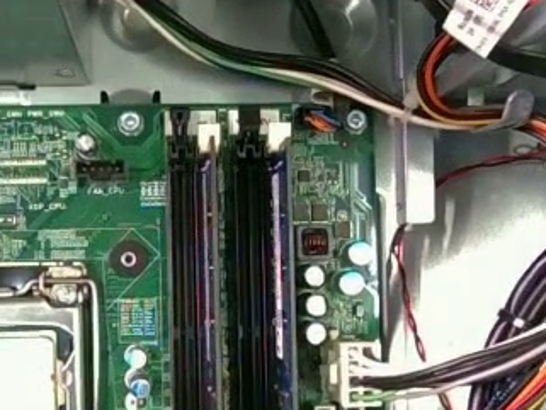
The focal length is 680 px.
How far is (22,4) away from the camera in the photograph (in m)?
0.158

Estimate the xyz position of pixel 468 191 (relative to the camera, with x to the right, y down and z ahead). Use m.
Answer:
(0.068, -0.004, 0.248)

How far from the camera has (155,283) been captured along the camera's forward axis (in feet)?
0.691

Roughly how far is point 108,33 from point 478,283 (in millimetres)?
154

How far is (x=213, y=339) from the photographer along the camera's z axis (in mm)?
206

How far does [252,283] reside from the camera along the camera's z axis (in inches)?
8.18

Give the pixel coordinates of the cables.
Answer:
(529, 354)

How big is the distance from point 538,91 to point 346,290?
8.7 centimetres

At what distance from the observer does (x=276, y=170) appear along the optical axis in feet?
0.657

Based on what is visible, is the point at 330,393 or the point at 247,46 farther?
the point at 247,46

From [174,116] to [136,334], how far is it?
0.070 meters

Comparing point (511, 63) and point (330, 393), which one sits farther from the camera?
point (330, 393)

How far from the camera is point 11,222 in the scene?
20.6cm

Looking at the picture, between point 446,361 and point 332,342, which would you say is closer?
point 446,361

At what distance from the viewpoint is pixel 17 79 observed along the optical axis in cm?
21.1

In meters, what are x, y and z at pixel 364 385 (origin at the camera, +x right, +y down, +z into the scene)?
(0.026, 0.051, 0.191)

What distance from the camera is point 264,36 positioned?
0.774ft

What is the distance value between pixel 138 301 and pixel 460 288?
0.370 feet
